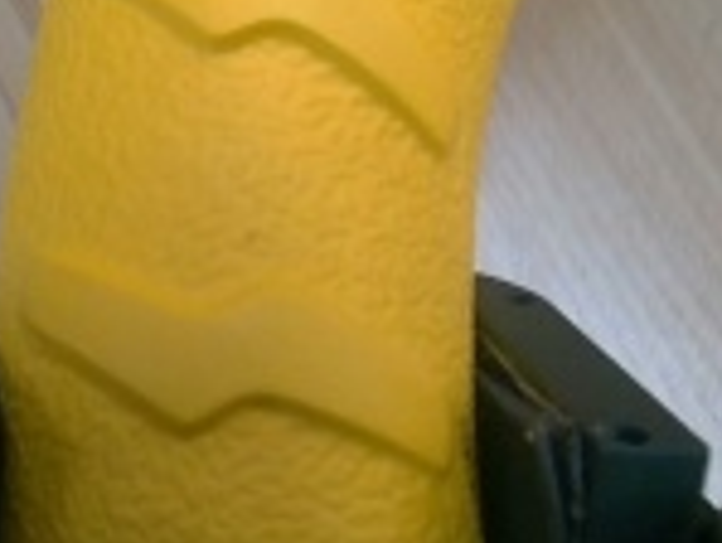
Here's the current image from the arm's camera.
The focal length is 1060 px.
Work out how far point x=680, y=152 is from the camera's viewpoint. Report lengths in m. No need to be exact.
I'd estimate 0.16m.
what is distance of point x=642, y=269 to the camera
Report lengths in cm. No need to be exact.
Point x=642, y=269 sits about 16cm away.
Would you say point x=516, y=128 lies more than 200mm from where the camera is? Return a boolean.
False
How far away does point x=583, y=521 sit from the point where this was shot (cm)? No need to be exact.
The depth is 7cm.
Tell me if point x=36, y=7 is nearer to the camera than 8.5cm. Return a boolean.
False
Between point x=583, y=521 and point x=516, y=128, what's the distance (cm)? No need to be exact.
Somewhere around 10cm.
